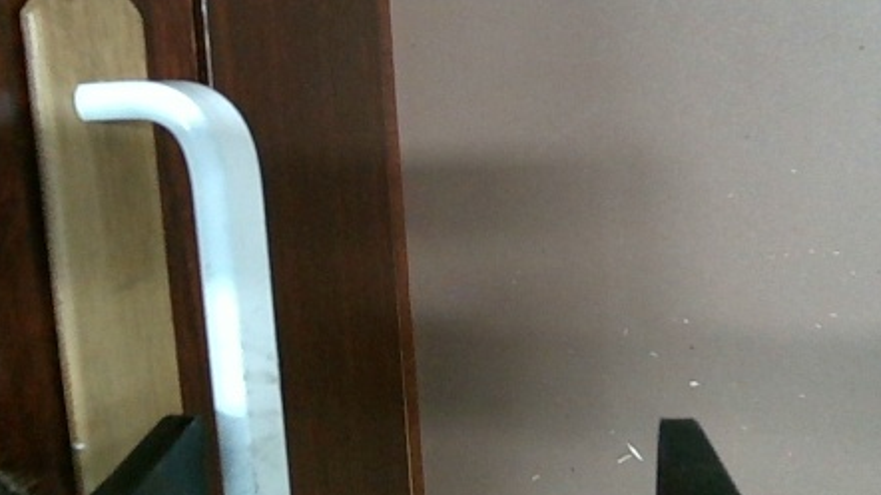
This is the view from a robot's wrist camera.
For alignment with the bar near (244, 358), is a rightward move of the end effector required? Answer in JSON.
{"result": false}
